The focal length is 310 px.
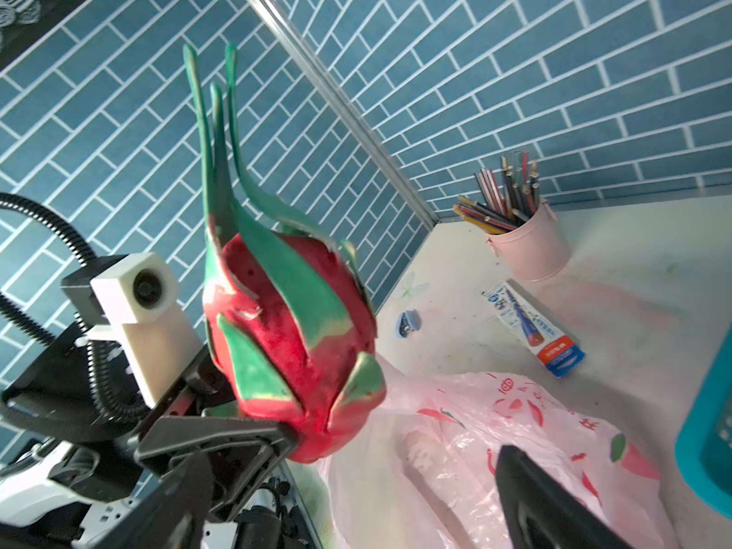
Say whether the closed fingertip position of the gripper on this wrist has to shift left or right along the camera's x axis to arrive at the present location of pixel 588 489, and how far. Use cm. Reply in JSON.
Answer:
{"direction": "right", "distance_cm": 17.4}

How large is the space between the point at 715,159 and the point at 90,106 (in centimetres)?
99.1

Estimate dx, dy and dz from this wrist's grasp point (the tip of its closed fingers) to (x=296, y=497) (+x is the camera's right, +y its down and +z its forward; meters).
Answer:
(-0.137, 0.373, 0.514)

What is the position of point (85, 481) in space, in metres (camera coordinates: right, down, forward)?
(-0.217, 0.149, 0.220)

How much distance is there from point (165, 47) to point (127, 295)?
26.85 inches

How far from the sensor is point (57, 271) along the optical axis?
539mm

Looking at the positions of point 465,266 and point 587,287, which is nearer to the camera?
point 587,287

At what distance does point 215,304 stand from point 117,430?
178 millimetres

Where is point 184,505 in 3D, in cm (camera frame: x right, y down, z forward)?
(-4.6, 5.4, 7.3)

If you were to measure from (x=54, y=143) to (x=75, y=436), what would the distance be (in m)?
0.584

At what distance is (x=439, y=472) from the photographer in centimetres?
44.9

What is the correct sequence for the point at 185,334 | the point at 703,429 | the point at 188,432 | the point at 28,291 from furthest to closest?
the point at 28,291 → the point at 703,429 → the point at 185,334 → the point at 188,432

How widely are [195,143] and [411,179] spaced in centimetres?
54.5

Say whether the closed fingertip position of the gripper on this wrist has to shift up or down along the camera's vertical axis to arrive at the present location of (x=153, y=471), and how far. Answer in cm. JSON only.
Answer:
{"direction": "down", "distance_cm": 3.6}

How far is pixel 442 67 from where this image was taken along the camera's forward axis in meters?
0.578

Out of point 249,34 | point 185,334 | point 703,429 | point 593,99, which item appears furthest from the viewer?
point 249,34

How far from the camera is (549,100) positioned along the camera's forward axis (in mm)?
515

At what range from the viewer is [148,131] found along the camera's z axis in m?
0.600

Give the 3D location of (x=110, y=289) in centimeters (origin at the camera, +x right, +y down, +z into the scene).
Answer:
(-13.2, 0.8, 15.2)

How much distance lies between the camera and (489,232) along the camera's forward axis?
1.723ft

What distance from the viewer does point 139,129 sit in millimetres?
592

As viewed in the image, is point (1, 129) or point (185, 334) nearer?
point (185, 334)

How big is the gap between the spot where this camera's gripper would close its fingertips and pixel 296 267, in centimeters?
7.4

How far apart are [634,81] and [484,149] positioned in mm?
251

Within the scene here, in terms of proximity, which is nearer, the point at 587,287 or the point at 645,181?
the point at 587,287

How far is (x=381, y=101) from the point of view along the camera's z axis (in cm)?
72.8

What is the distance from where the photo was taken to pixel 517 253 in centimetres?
52.0
